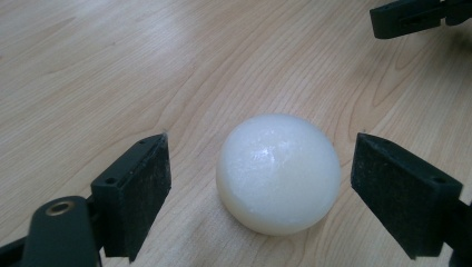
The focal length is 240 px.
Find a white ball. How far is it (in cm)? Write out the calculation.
Pixel: (279, 169)
Edge pixels: (216, 175), (340, 175)
Size in pixels = 340 - 216 = 124 px
Physical size ~ 6.3 cm
Depth = focal length * physical size / size in pixels = 240 * 6.3 / 124 = 12.2 cm
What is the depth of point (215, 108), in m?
0.183
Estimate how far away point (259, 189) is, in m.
0.115
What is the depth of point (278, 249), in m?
0.135
